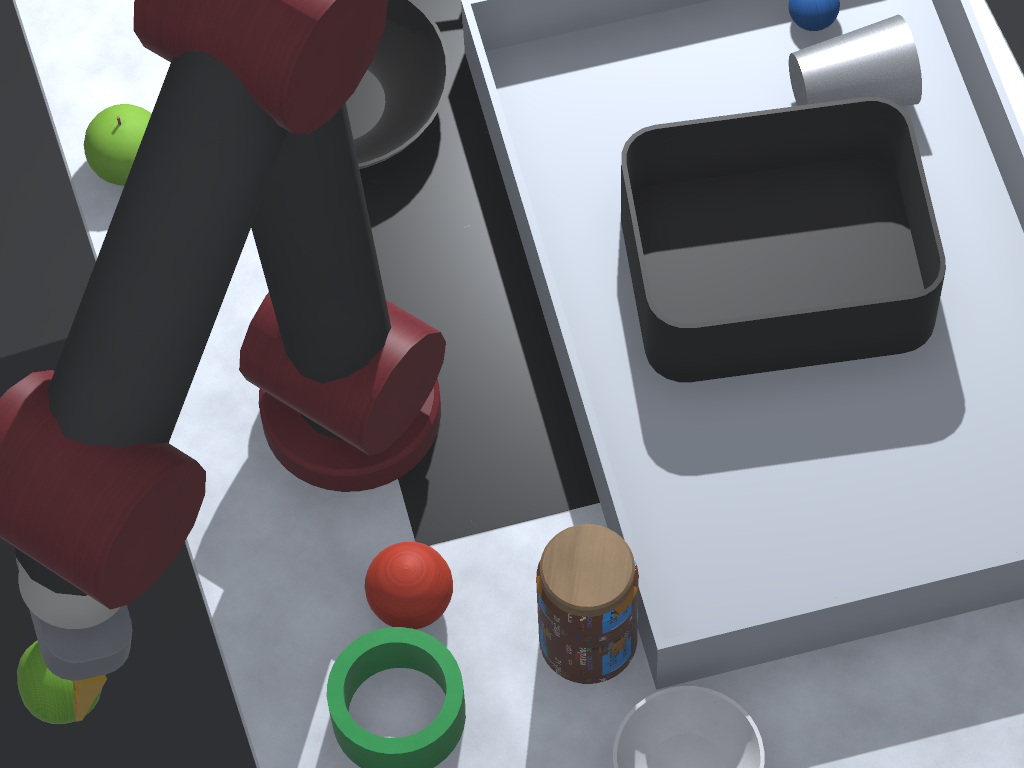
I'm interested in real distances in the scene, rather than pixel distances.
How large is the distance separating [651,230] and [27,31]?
566mm

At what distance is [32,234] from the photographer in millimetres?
3565

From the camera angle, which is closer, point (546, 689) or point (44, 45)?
point (546, 689)

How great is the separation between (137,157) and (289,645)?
54.2 centimetres

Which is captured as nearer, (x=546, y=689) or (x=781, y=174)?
(x=546, y=689)

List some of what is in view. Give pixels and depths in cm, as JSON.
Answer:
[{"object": "bin", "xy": [780, 239], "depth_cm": 243.9}, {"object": "jar", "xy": [587, 604], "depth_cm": 214.9}]

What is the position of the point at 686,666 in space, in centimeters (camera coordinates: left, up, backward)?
(-12.9, -21.0, -223.7)

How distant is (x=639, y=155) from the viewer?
7.928 ft

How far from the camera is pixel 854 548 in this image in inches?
90.90

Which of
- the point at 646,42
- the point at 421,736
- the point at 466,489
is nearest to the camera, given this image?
the point at 421,736

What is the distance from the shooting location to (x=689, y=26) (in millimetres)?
2544

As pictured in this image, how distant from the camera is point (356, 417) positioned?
2.242 meters

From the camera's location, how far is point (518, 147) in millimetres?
2491

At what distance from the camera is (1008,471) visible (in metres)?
2.337

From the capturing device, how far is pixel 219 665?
3295 mm

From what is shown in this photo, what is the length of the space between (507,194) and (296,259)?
43.1cm

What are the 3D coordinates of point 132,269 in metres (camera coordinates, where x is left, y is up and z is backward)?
(0.233, 0.070, -1.851)

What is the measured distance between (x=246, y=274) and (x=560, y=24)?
1.129ft
